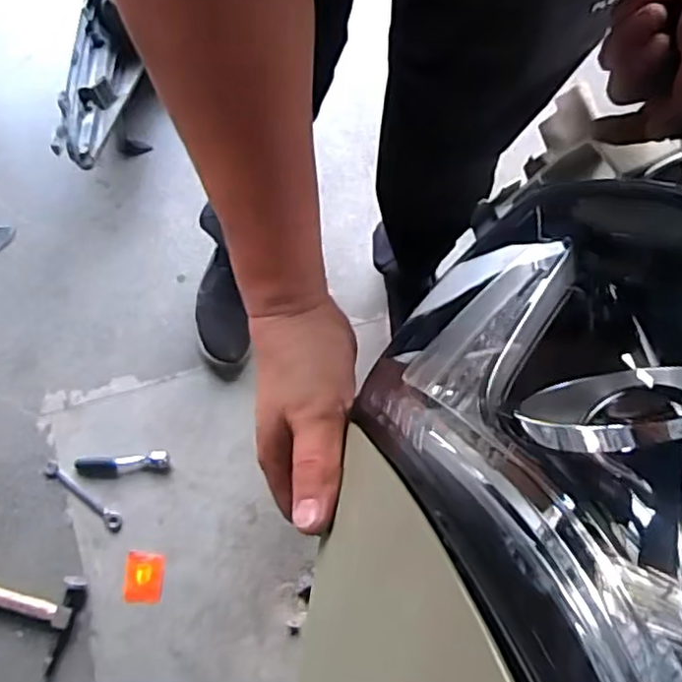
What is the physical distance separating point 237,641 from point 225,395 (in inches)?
15.68

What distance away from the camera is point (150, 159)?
45.95 inches

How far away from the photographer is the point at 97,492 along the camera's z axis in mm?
1049

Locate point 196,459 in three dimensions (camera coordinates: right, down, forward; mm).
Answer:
(-243, 196, 1073)

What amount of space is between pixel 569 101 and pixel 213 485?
0.77 metres

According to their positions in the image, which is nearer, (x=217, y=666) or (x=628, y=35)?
(x=628, y=35)

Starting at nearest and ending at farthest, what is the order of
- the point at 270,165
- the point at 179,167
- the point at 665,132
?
the point at 270,165 → the point at 665,132 → the point at 179,167

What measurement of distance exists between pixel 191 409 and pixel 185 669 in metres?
0.41

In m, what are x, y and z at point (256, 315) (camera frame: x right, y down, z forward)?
(-0.049, -0.015, 0.367)

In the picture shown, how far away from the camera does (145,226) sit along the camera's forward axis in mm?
1145

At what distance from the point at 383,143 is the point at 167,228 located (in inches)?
18.28

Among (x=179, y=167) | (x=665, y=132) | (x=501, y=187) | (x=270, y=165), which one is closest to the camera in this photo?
(x=270, y=165)

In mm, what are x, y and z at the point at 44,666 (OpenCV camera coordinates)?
(-465, 509, 1007)

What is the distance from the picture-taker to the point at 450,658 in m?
0.43

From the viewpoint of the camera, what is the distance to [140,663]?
1.02m

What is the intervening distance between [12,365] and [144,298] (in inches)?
9.69

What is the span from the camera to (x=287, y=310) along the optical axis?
36.4cm

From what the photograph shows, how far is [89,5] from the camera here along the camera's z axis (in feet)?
3.46

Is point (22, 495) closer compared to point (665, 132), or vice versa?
point (665, 132)

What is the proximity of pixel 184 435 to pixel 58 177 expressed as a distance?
0.54 m

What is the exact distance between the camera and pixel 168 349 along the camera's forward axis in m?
1.11

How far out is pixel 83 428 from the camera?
1054 mm

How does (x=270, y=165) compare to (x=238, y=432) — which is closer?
(x=270, y=165)
